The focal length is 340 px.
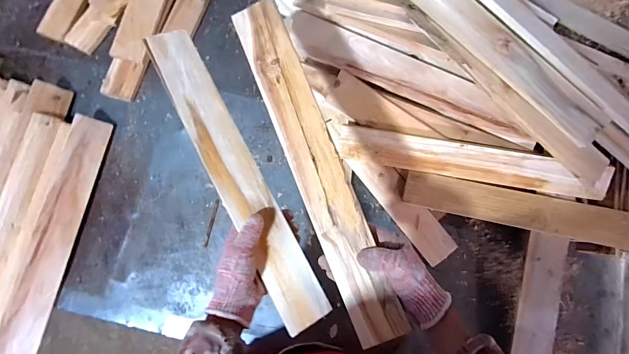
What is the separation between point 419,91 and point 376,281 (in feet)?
1.194

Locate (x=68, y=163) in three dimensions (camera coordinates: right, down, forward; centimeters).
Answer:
(-49.3, -2.8, 72.7)

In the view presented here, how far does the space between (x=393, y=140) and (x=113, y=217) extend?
597 millimetres

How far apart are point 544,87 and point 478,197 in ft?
0.745

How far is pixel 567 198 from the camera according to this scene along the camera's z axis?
63.9 cm

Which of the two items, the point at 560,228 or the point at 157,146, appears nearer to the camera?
the point at 560,228

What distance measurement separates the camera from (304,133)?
475mm

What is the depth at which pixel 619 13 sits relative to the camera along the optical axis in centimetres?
77.6

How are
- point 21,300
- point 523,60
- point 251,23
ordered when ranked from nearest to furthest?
point 251,23
point 523,60
point 21,300

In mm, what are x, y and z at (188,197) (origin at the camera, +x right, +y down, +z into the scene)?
(-266, 42, 751)

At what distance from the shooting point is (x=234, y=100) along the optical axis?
78.3cm

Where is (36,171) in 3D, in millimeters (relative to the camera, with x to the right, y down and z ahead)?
(-551, -12, 722)

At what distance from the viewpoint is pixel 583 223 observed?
600 mm

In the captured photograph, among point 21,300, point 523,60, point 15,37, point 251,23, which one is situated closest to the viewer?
point 251,23

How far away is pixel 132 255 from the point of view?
2.359 feet

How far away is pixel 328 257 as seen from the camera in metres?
0.459

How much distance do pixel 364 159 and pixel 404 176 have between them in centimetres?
8.9

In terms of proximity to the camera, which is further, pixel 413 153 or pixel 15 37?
pixel 15 37

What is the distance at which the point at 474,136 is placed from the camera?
0.638 meters

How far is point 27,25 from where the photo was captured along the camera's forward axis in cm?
82.5

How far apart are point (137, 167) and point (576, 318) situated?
37.44 inches

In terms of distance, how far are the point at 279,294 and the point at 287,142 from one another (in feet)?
0.714
